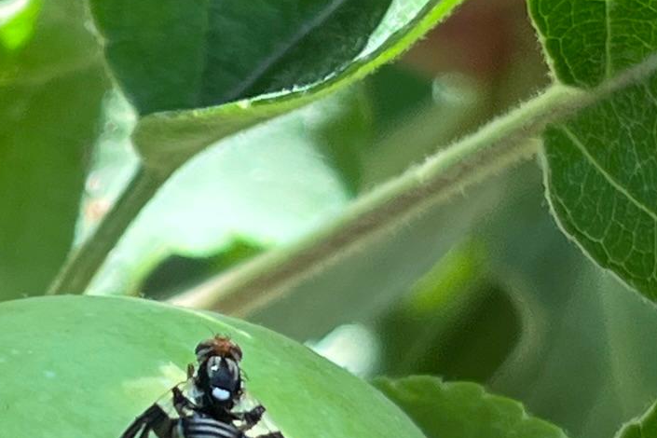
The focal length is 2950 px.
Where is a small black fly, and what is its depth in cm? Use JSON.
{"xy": [212, 420], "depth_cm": 9.6}
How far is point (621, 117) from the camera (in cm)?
12.1
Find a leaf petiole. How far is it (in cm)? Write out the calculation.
Location: (392, 203)
Endpoints: (182, 306), (595, 92)
Span in the image = sqrt((595 - 182)**2 + (306 - 92)**2) = 465 px
Real span ~ 2.0 cm
Distance from the camera = focal length * real span / span in the image = 2950 * 2.0 / 465 = 12.7 cm
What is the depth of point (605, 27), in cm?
12.0
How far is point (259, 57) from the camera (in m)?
0.133
